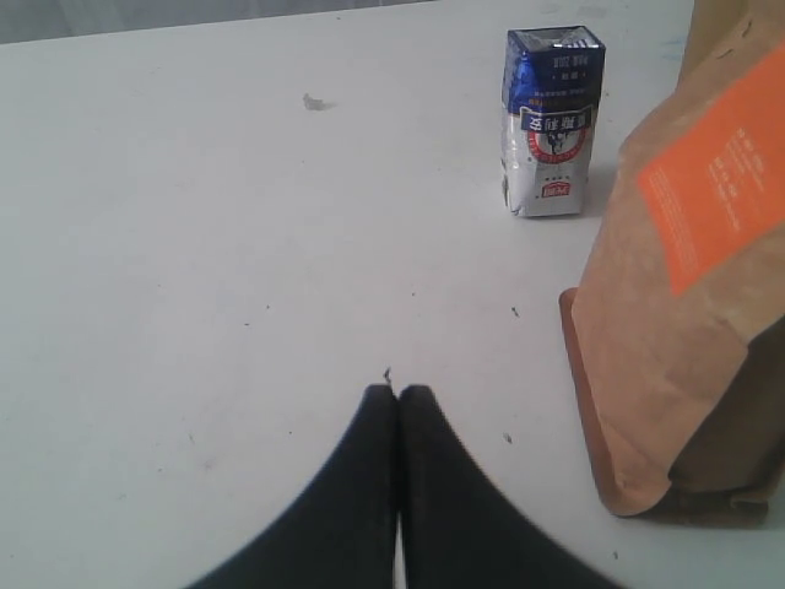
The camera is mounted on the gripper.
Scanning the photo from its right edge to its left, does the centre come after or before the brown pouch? After.
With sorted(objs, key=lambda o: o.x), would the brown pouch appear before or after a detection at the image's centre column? After.
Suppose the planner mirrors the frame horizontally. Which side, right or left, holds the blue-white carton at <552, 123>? Left.
